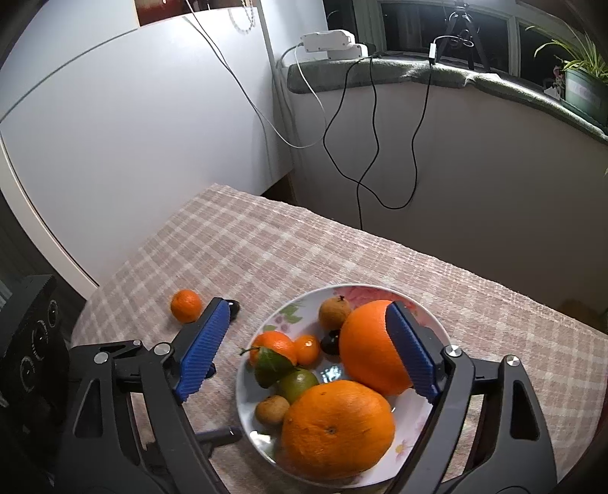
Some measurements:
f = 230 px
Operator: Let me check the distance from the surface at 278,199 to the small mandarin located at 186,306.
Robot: 0.570 metres.
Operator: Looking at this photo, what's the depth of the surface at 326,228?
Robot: 0.320 metres.
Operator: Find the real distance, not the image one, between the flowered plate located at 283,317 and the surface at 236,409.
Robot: 0.104 metres.
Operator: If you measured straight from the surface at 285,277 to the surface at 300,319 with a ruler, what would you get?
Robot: 0.076 metres.
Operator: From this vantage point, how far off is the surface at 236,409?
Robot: 0.169 metres.
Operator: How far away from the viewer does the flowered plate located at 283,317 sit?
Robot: 0.203 metres.
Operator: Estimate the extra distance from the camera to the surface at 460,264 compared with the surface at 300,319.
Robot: 0.338 metres.
